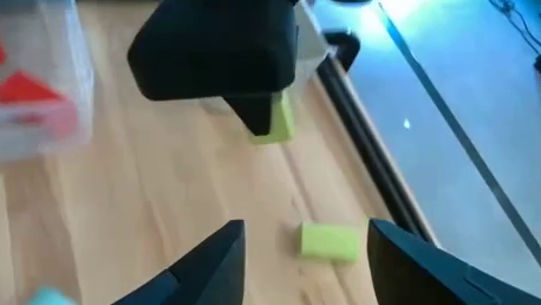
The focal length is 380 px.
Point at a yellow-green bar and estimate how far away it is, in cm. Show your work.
Position in the image: (328, 239)
Opposite edges: (327, 261), (330, 225)
Apparent size = √((330 - 327)² + (261 - 225)²) = 36 px
Physical size ≈ 3.5 cm
Distance from the camera = focal length · physical size / apparent size = 380 · 3.5 / 36 = 36.9 cm
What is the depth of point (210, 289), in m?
0.070
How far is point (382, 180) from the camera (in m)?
0.444
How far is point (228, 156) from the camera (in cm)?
41.3
